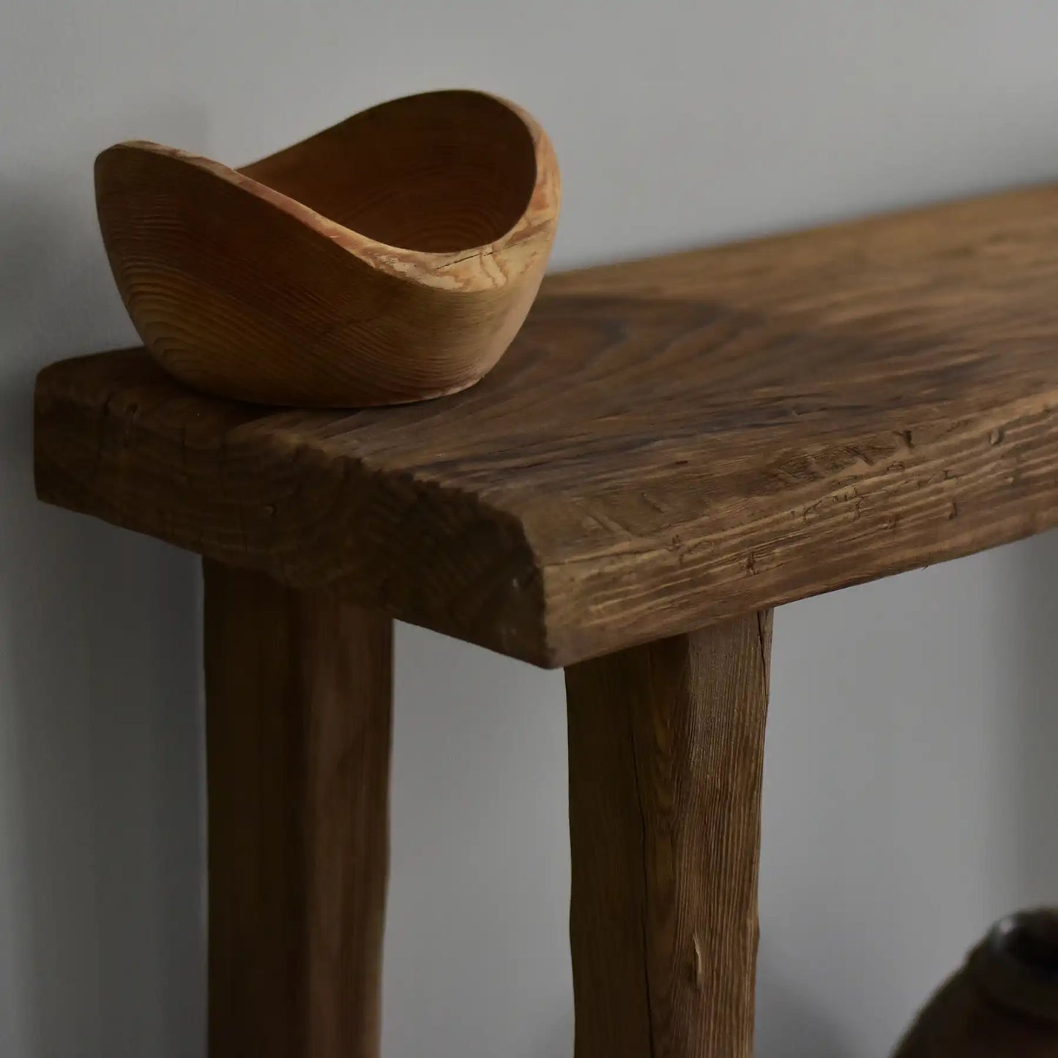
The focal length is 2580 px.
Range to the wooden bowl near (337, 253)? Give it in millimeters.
1310 millimeters.
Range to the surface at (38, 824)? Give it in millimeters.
1617 millimeters.
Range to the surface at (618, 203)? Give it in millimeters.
1843 millimeters.
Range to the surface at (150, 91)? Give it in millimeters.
1557 millimeters.
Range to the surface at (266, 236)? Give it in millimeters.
1318 millimeters.
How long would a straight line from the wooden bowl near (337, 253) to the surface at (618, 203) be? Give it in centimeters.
56.4 centimeters.
